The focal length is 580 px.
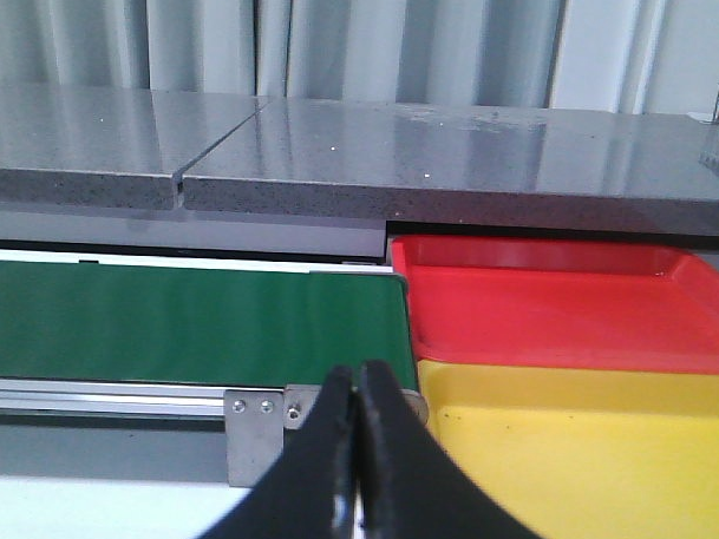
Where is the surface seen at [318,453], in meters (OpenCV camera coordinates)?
(-0.006, 0.025, 0.081)

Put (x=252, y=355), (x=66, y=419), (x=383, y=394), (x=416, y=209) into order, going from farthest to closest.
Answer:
(x=416, y=209), (x=66, y=419), (x=252, y=355), (x=383, y=394)

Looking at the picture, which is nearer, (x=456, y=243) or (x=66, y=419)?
(x=66, y=419)

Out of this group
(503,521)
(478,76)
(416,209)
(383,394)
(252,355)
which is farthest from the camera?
(478,76)

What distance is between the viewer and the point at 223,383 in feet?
1.082

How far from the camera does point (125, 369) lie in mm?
336

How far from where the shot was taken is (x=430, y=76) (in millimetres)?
1219

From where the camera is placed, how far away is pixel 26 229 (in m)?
0.650

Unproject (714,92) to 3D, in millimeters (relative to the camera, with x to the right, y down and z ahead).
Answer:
(710, -354, 1168)

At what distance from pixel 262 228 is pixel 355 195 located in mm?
114

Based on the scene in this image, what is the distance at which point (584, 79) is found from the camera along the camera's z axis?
117.7 cm

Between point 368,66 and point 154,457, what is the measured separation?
3.244 feet

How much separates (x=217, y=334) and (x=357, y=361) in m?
0.093

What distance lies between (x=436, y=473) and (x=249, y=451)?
0.943ft

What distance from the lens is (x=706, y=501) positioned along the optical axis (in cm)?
35.3

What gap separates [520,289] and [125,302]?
386 millimetres

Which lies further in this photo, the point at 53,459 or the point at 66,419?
the point at 66,419

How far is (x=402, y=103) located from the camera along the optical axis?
120.3 centimetres

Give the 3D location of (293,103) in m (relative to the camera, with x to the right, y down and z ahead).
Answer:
(-0.127, -0.320, 1.109)

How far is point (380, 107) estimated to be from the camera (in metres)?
1.094

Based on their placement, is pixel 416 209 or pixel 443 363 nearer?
pixel 443 363

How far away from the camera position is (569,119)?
1057mm

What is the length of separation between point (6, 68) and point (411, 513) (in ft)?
4.722
